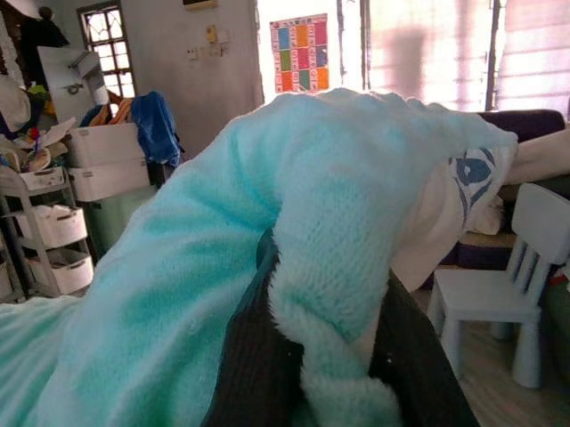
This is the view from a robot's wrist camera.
Query: Estimate the distance from the camera to the spot at pixel <353, 227>. Use centimeters.
Result: 6.3 centimetres
Query: camera to the spot at pixel <118, 336> distance pls
Use centimeters.
Result: 8.4 centimetres
Query: Give me the depth of the spot at pixel <301, 252>. Use centimeters.
Result: 6.3 centimetres
